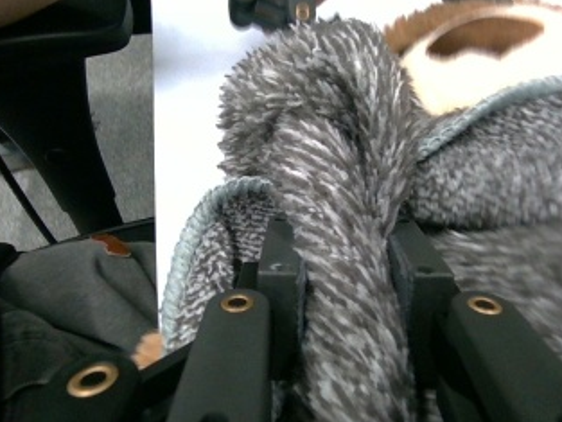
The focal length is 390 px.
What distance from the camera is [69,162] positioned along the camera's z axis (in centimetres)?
41.8

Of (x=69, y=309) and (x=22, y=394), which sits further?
(x=69, y=309)

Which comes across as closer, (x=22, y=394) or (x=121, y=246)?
(x=22, y=394)

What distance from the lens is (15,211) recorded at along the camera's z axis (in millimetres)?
1120

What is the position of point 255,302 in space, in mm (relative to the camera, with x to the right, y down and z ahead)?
(-4, 16, 68)

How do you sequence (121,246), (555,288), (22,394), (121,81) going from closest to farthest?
1. (555,288)
2. (22,394)
3. (121,246)
4. (121,81)

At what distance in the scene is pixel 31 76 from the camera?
0.329m

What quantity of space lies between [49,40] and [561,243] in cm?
33.6

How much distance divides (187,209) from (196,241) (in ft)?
0.448

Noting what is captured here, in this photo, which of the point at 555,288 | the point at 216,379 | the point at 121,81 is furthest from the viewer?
the point at 121,81

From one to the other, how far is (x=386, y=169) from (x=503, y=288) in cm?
3.6

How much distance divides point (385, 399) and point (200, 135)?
222 mm

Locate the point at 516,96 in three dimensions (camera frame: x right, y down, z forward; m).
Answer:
(0.059, -0.029, 0.094)

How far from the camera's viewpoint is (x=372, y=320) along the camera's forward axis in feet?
0.228

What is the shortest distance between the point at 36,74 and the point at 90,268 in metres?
0.168

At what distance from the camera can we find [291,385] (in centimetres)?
7.3

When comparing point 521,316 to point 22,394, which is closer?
point 521,316

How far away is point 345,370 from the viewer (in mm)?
66

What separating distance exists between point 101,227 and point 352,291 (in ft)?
1.655

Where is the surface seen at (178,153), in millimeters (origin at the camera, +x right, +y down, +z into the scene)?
(-65, -37, 253)

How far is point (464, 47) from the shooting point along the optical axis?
0.174m

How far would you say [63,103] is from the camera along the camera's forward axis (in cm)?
36.6

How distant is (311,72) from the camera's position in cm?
9.0
